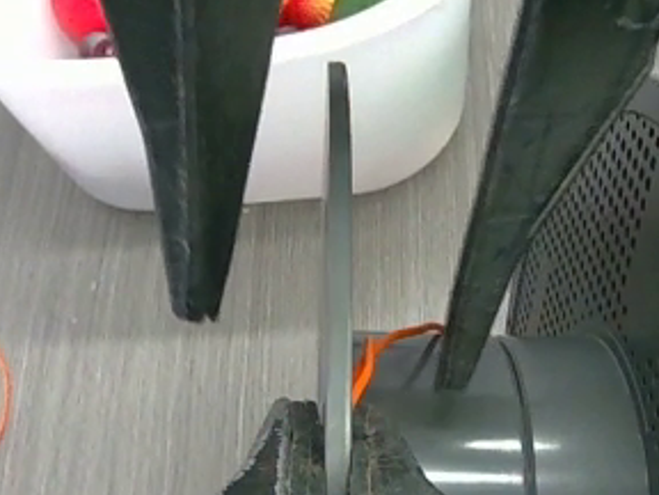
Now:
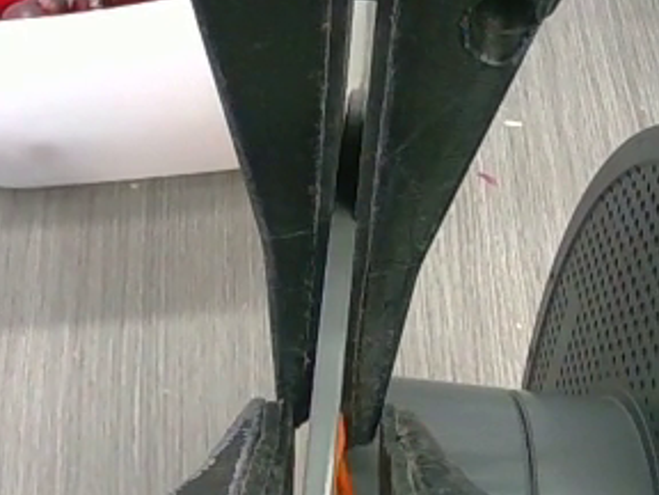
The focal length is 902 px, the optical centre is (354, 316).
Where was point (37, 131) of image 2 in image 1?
hidden
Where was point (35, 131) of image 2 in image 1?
hidden
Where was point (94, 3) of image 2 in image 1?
hidden
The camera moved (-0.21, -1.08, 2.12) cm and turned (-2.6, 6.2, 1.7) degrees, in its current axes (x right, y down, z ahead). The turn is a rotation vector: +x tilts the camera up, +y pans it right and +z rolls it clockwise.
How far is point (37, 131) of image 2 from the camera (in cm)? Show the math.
Same point in image 1: hidden, so can't triangulate
Depth ≈ 39.7 cm
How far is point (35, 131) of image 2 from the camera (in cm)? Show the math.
Same point in image 1: hidden, so can't triangulate
Depth ≈ 39.7 cm
